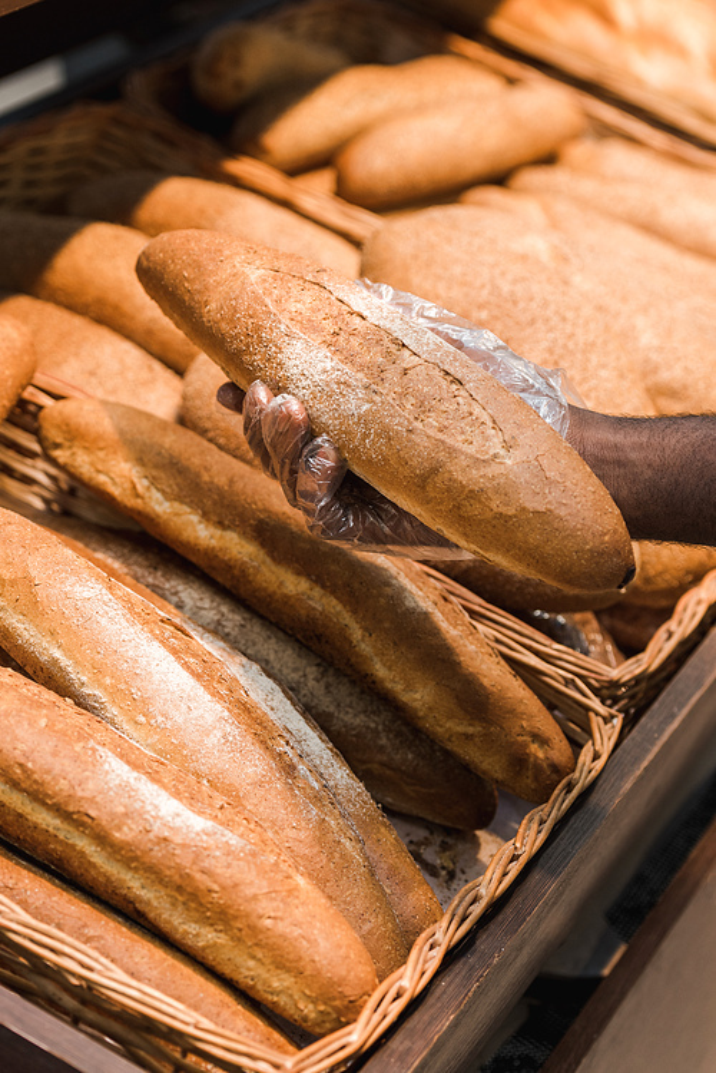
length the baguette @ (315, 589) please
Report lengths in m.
Roughly 0.369 m.
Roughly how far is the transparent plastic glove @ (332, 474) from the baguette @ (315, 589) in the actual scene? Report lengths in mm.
Roughly 89 mm.
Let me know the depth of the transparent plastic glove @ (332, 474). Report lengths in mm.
Roughly 597 mm.
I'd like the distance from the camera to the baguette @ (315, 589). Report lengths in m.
Roughly 0.658 m.
